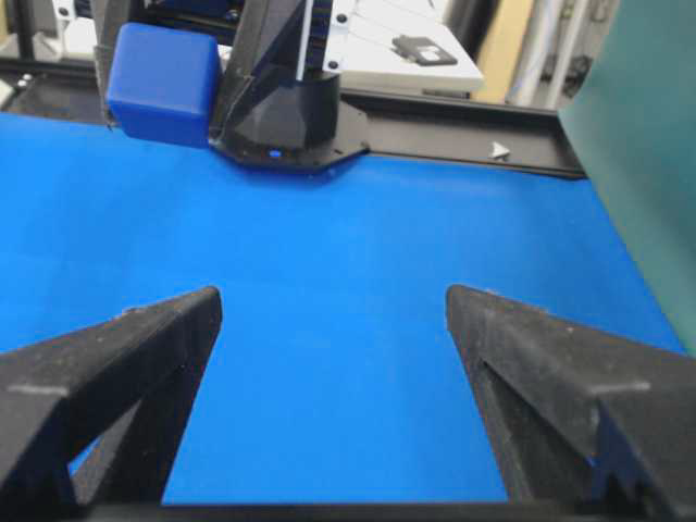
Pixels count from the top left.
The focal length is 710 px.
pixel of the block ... (164, 69)
